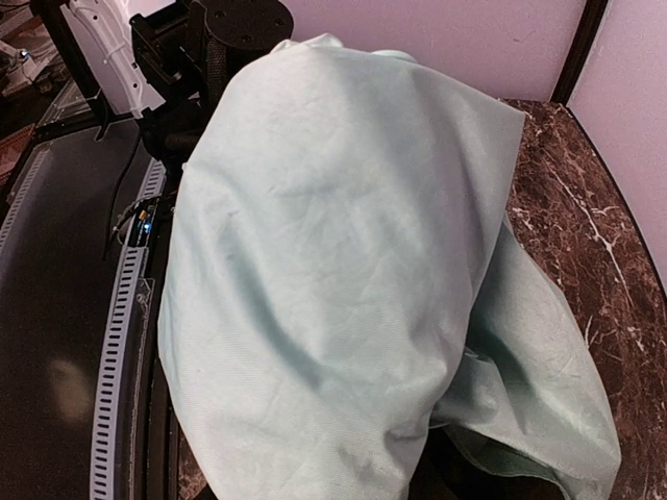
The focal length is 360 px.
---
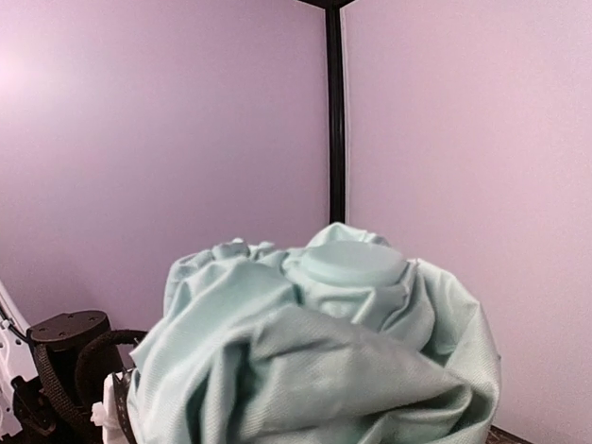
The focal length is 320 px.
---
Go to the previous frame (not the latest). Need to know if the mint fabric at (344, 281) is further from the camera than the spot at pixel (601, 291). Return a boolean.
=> false
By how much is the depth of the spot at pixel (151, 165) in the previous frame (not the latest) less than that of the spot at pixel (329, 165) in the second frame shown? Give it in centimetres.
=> 27 centimetres
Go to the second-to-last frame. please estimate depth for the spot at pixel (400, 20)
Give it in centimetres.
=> 54 centimetres
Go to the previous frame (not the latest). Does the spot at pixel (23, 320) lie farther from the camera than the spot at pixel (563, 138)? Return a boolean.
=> false
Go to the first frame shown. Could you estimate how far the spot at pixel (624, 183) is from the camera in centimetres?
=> 50 centimetres
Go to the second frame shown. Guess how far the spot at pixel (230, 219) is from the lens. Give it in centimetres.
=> 69 centimetres
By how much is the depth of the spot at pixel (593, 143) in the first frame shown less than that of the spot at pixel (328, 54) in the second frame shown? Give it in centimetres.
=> 22 centimetres
